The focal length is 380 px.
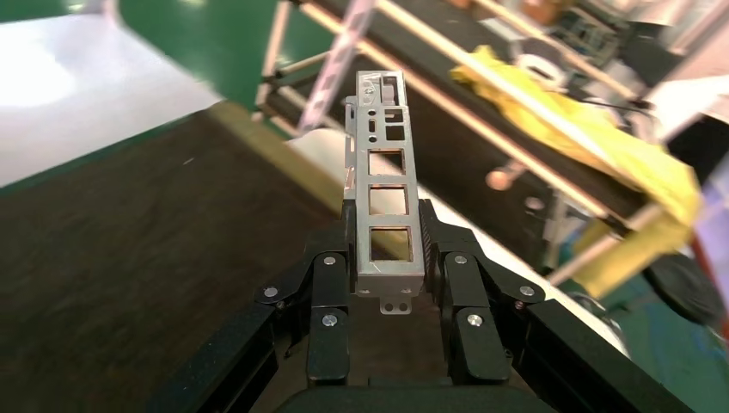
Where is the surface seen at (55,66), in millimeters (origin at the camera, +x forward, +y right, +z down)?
(527, -440, -205)

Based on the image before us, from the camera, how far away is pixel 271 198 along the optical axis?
41.6 cm

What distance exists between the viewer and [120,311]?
0.28 m

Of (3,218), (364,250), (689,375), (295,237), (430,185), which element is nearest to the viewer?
(364,250)

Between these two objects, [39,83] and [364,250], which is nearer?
[364,250]

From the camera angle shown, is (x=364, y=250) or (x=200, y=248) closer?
(x=364, y=250)

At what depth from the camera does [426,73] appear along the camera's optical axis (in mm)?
932

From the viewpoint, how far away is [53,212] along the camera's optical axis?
30.7 cm

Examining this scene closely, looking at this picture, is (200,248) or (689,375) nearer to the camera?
(200,248)

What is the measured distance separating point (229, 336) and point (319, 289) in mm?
27

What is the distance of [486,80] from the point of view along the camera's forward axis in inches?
35.67

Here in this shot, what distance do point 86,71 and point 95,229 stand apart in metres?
0.37

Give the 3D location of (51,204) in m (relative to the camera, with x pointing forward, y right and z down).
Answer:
(0.311, -0.264, -0.006)

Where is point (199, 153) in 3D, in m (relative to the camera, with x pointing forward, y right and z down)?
(0.410, -0.183, -0.063)

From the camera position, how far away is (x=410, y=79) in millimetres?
960

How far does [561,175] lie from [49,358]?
3.149 ft

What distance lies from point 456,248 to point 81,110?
0.59 metres

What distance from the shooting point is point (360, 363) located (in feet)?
1.09

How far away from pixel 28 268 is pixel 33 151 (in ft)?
0.83

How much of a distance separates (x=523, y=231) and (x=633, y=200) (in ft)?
1.43

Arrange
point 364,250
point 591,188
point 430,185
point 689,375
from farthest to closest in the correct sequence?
point 689,375, point 430,185, point 591,188, point 364,250

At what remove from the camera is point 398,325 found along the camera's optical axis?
1.225 feet

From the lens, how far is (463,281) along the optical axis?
10.8 cm
